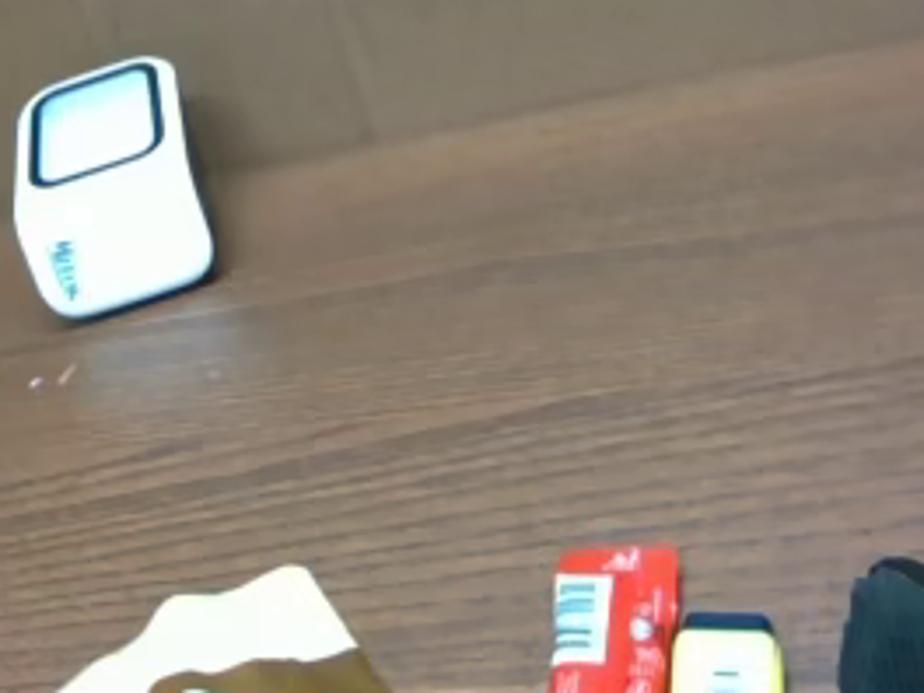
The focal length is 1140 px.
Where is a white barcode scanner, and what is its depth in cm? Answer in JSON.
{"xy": [110, 215], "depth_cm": 53.8}
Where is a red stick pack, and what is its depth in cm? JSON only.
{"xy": [607, 684], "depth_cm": 27.9}
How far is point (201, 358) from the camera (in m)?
0.498
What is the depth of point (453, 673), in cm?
30.9
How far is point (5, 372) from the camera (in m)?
0.542
